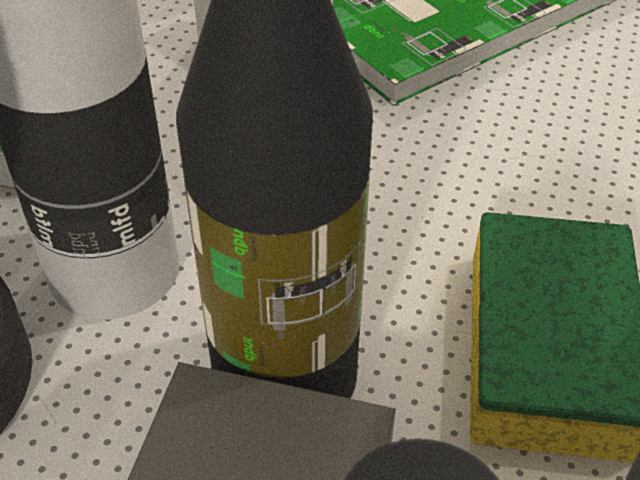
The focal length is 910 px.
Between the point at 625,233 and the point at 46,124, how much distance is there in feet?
0.79

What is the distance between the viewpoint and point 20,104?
1.015 feet

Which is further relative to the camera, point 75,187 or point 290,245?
point 75,187

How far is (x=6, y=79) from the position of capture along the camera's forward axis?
0.993 feet

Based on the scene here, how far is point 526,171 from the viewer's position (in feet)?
1.51

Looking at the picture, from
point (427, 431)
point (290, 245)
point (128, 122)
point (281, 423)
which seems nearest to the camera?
point (290, 245)

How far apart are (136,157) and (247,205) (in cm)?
9.4

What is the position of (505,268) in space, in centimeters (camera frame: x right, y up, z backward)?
(7.7, -1.2, -37.4)

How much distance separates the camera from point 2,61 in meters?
0.30

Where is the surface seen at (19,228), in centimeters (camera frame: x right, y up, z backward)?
(-14.3, 0.5, -43.2)

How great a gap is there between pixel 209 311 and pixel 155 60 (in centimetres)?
24.7

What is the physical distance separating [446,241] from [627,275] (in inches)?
3.46

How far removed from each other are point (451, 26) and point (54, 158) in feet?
0.91

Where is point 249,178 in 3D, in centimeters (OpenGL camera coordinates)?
(-2.0, 1.7, -25.6)

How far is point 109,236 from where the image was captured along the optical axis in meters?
0.36

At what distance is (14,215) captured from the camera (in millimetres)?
437

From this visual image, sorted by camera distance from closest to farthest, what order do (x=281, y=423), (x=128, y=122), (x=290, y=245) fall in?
1. (x=290, y=245)
2. (x=281, y=423)
3. (x=128, y=122)

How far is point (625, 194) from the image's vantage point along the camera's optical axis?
45.0 centimetres

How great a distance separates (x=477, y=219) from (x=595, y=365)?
4.54 inches

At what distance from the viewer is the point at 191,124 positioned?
10.24 inches

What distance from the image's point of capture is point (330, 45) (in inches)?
9.70

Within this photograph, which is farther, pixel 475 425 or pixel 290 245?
pixel 475 425

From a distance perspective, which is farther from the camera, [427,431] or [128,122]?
[427,431]
